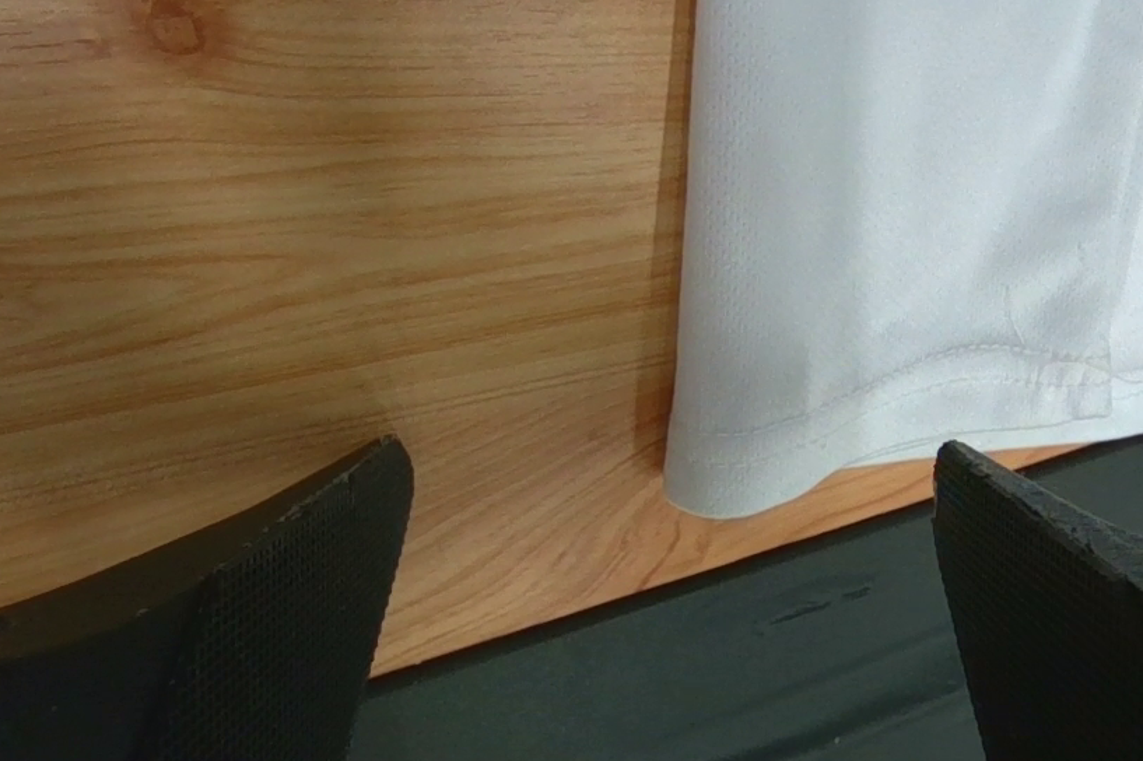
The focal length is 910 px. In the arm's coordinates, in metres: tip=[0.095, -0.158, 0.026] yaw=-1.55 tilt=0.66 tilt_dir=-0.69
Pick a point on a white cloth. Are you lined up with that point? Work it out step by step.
White cloth: pixel (1087, 55)
Spot straight below the gripper: (612, 399)
Gap right in the picture: about 0.109 m
Gap up in the picture: about 0.059 m
Picture right, in the arm's axes = (cos(yaw), sin(yaw)) = (cos(-1.55), sin(-1.55)) = (0.021, -1.000)
Picture up, in the arm's axes = (-sin(yaw), cos(yaw)) = (1.000, 0.021)
Move = gap right * picture right + gap up * picture up = 0.109 * (0.021, -1.000) + 0.059 * (1.000, 0.021) = (0.061, -0.108) m
Goal = tip + move = (0.095, -0.158) + (0.061, -0.108) = (0.156, -0.266) m
Distance to move = sqrt(0.061^2 + (-0.108)^2) = 0.124 m
Lined up (within 0.02 m)? 0.124 >= 0.02, so no
